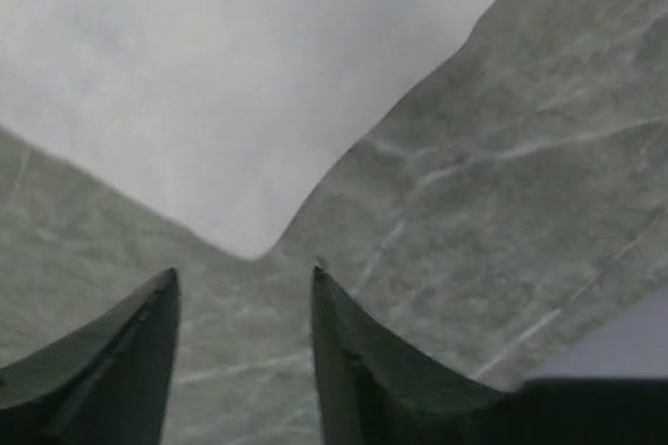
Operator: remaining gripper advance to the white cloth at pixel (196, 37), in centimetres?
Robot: 10 centimetres.
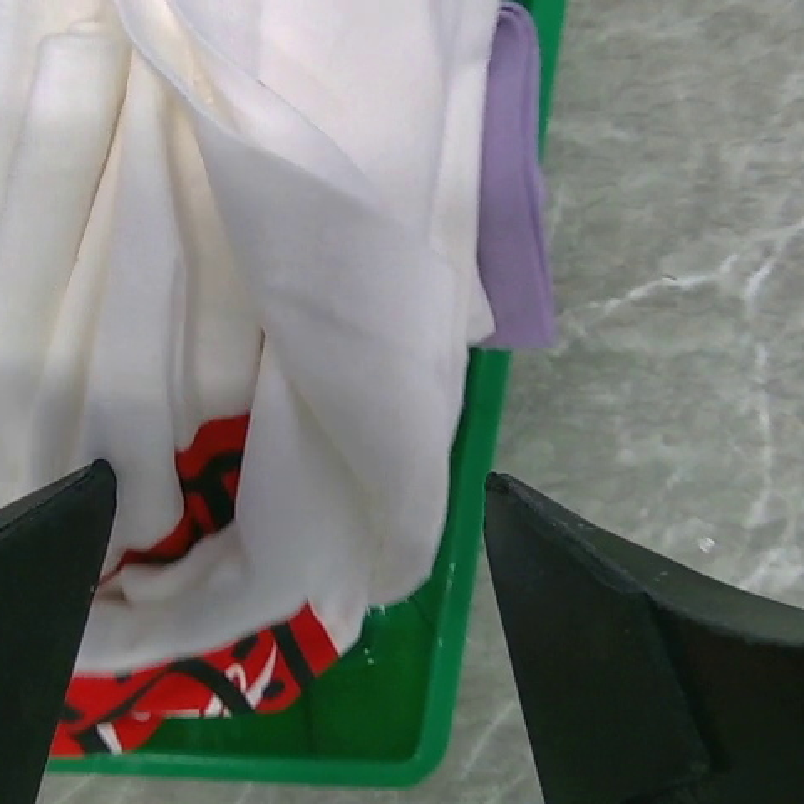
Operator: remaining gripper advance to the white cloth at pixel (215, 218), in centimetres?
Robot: 5 centimetres.
